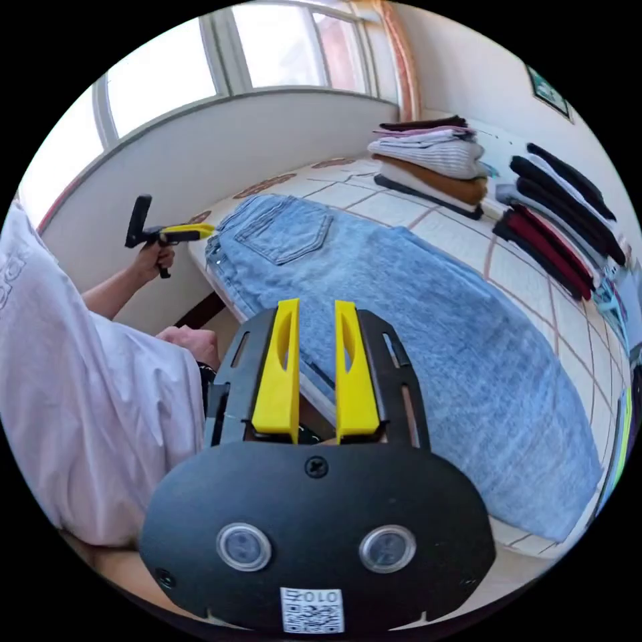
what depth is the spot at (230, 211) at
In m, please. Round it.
Approximately 0.63 m
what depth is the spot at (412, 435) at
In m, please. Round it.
Approximately 0.06 m
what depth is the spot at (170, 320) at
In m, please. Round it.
Approximately 1.07 m
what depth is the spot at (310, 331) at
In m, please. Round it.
Approximately 0.26 m
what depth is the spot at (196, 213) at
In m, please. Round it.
Approximately 0.74 m
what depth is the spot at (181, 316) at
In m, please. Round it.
Approximately 1.13 m
